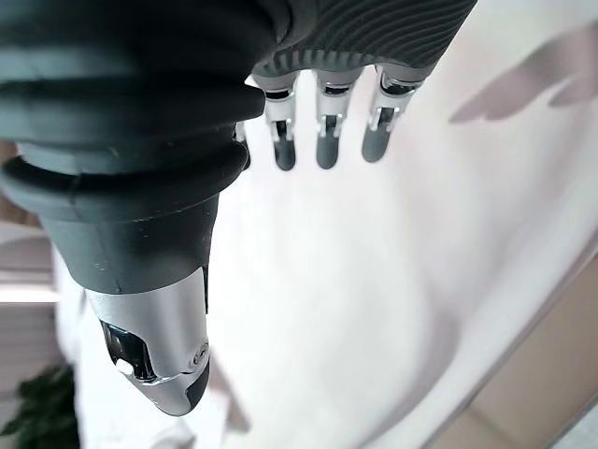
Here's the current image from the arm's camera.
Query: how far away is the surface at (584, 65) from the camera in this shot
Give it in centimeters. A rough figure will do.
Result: 18
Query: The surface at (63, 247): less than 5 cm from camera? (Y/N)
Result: N
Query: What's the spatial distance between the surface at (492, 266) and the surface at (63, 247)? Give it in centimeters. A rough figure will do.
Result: 27
